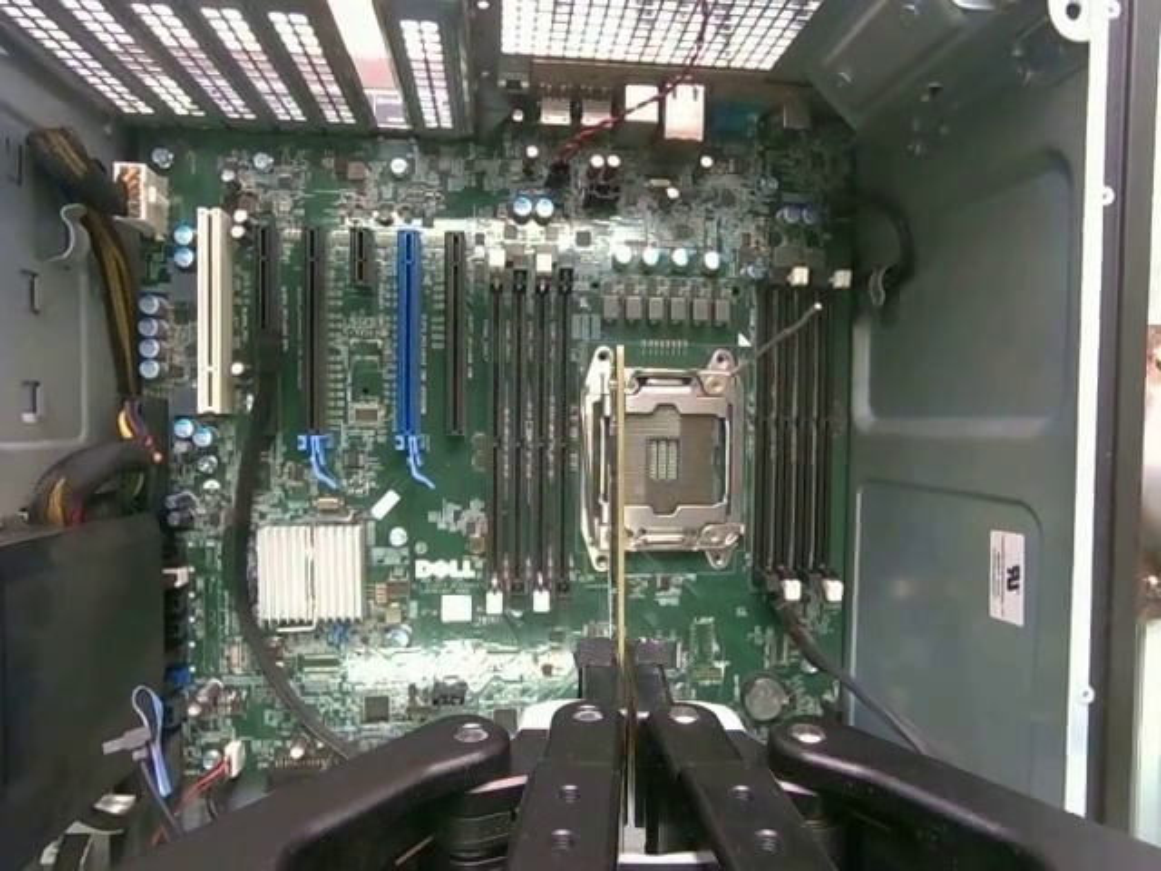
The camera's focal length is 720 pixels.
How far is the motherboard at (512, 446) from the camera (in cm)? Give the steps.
Actual size ≈ 30.5 cm
Opposite edges: (173, 454), (844, 439)
Size in pixels = √((844 − 173)² + (454 − 439)²) = 671 px
Depth = focal length × actual size / size in pixels = 720 × 30.5 / 671 = 32.7 cm
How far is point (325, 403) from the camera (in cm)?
31.8
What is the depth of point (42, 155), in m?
0.241
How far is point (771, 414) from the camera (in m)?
0.338
